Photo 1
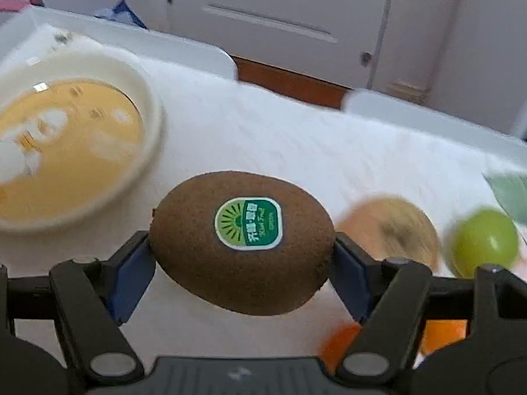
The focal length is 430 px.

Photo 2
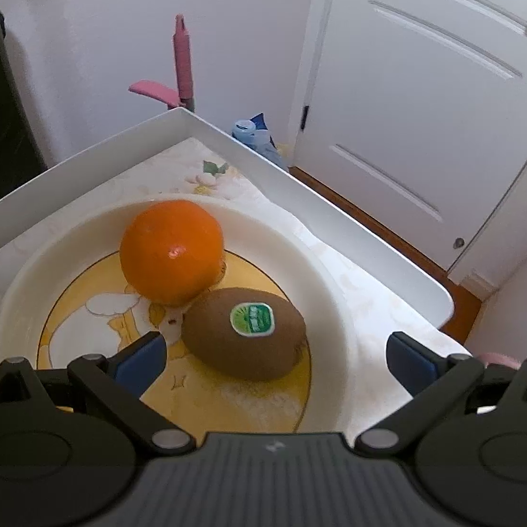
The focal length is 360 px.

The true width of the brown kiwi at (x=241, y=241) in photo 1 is 0.06 metres.
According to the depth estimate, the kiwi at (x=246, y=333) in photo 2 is 0.17 metres from the camera.
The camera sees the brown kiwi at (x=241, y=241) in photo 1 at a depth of 0.12 metres.
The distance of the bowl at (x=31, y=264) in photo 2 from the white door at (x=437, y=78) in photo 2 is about 1.05 metres.
